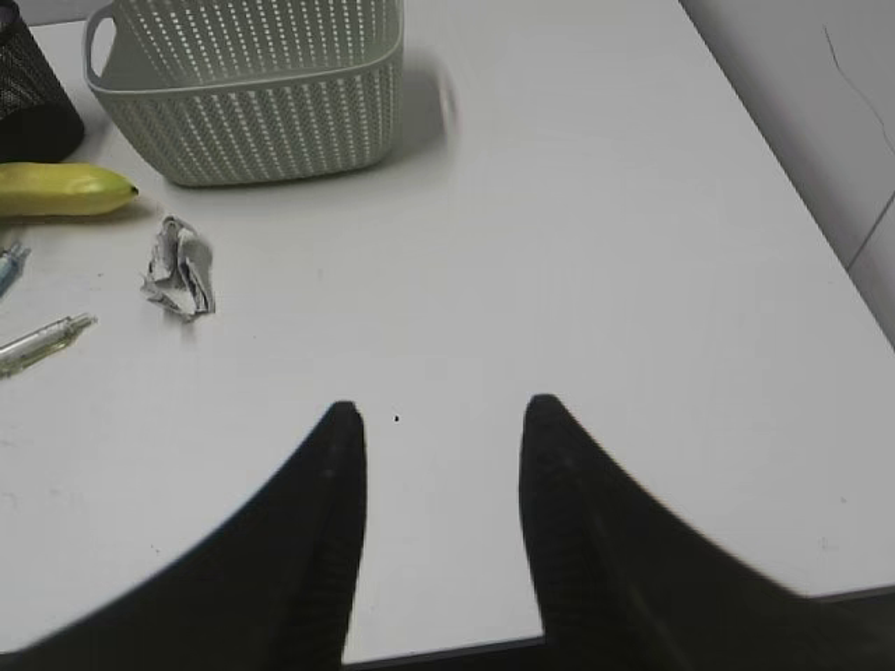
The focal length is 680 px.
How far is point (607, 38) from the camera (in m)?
0.570
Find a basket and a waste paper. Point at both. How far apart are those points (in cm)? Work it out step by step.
Basket: at (252, 84), depth ≈ 41.5 cm
Waste paper: at (178, 267), depth ≈ 43.2 cm
Offset in the image plane ≈ 12.1 cm
Depth offset = 43.2 - 41.5 = 1.7 cm
Total distance = √(offset in the image plane² + depth offset²) = √(12.1² + 1.7²) = 12.2 cm
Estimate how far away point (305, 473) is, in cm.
9.2
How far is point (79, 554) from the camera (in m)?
0.339
